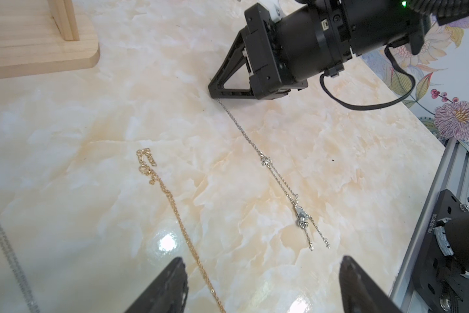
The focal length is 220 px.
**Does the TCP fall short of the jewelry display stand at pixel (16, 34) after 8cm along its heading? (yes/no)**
Yes

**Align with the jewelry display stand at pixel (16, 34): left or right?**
Left

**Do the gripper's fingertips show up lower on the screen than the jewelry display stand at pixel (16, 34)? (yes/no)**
Yes

